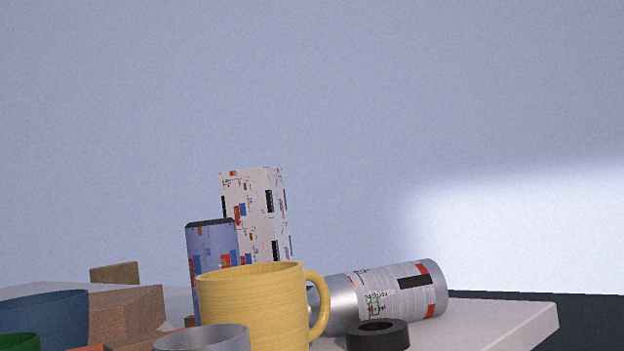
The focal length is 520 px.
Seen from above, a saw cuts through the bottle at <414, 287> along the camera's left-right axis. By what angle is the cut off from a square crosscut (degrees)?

72

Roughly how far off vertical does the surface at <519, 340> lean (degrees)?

0

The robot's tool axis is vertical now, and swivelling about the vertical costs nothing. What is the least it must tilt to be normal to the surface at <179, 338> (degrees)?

89

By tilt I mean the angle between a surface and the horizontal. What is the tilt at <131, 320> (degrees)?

90

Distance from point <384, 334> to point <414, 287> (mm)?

93

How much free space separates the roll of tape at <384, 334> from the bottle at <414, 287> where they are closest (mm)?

4

